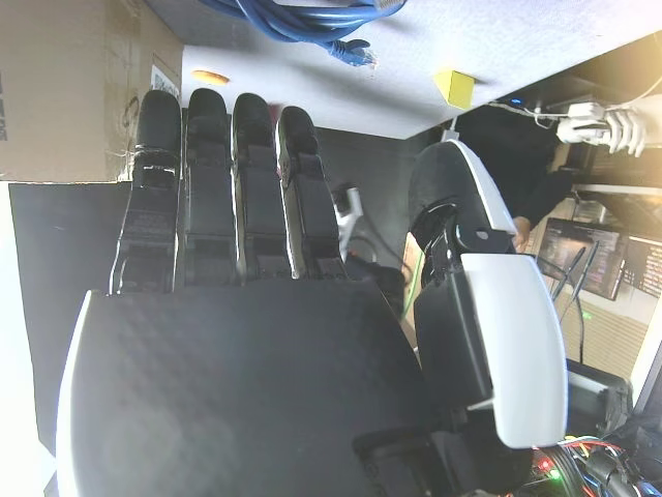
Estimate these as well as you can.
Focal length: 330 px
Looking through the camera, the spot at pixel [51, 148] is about 14.8 cm away.
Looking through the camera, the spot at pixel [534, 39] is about 21.3 cm away.
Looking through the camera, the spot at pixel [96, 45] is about 17.1 cm away.
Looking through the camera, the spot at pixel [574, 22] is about 18.3 cm away.
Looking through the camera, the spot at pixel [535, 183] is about 140.8 cm away.
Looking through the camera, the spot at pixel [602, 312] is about 195.2 cm away.
